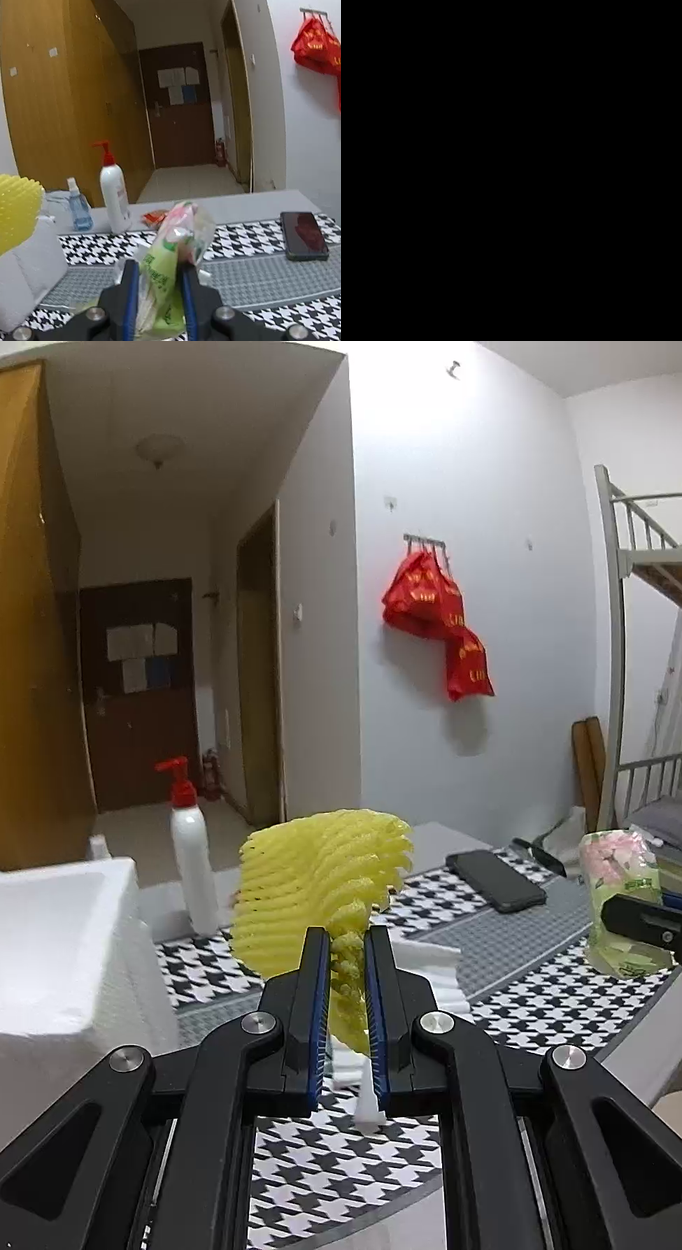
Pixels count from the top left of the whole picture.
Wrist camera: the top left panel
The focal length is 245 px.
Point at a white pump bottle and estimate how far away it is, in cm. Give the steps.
Position in the image: (115, 200)
Edge pixels: (104, 141), (121, 233)
Size in pixels = √((121 − 104)² + (233 − 141)²) = 94 px
Real size ≈ 19.9 cm
Distance from the camera = focal length × real size ÷ size in pixels = 245 × 19.9 ÷ 94 = 51.9 cm
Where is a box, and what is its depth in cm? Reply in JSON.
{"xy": [15, 280], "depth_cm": 29.0}
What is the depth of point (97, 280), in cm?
38.3
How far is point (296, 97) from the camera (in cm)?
112.5
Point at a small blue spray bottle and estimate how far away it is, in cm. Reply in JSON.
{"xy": [79, 210], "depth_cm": 55.6}
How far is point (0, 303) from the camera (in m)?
0.258
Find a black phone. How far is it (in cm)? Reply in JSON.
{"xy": [304, 236], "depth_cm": 38.3}
